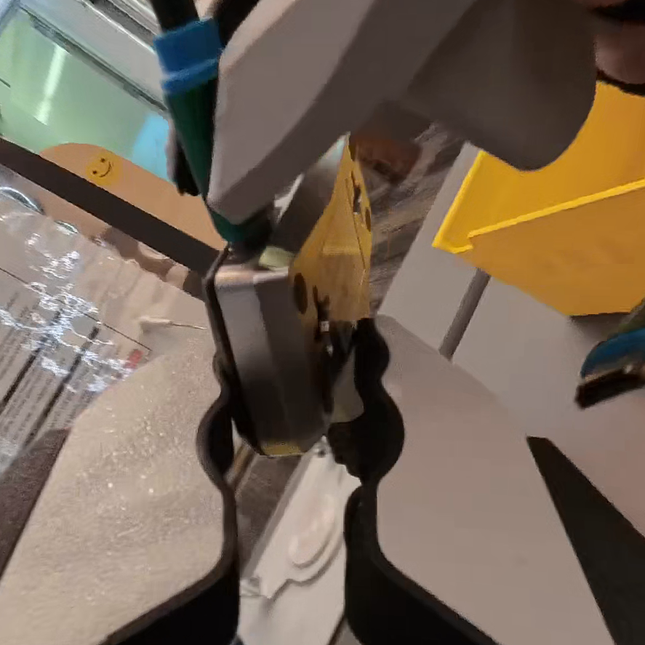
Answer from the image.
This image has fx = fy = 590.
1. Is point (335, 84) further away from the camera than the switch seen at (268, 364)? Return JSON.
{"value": false}
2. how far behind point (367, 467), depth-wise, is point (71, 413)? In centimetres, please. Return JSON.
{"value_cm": 26.0}
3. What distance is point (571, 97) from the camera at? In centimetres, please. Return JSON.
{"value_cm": 10.8}
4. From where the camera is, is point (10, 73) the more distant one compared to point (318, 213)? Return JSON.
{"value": true}
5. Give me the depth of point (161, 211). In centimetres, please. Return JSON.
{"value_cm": 41.4}
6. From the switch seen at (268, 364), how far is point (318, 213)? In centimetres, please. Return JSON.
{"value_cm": 3.1}
